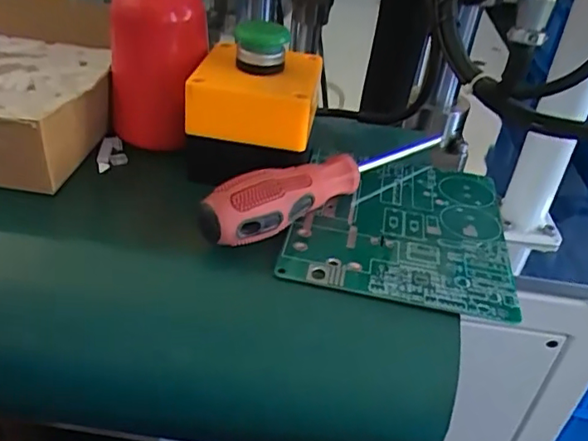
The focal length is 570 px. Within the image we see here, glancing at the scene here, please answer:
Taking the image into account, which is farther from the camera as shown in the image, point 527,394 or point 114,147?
point 527,394

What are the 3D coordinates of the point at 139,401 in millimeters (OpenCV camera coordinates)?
(-80, 94, 296)

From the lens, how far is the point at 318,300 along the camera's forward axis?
0.928 feet

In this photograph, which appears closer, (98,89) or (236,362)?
(236,362)

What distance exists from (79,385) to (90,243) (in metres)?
0.074

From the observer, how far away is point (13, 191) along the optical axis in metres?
0.327

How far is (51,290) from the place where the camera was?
0.300m

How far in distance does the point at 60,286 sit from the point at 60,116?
0.094 metres

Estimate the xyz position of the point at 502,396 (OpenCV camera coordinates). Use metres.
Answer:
(0.201, 0.169, 0.552)

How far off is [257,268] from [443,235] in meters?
0.112

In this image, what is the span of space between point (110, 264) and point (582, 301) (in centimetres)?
38.7

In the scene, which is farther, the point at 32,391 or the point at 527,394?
the point at 527,394

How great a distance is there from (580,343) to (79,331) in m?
0.427

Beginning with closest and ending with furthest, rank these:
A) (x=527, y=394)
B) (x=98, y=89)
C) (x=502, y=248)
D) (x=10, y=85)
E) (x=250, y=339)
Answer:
(x=250, y=339) < (x=502, y=248) < (x=98, y=89) < (x=10, y=85) < (x=527, y=394)

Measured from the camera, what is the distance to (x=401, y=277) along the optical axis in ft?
0.970

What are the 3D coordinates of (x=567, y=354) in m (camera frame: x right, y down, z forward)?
(0.247, 0.121, 0.521)

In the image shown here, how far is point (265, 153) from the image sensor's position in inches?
13.13

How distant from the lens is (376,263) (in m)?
0.302

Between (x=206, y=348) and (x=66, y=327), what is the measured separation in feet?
0.251

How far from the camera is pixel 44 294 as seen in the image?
0.982 ft

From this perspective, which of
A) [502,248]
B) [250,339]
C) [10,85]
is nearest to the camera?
[250,339]

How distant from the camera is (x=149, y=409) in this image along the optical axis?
29.7cm

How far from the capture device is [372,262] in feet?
0.990
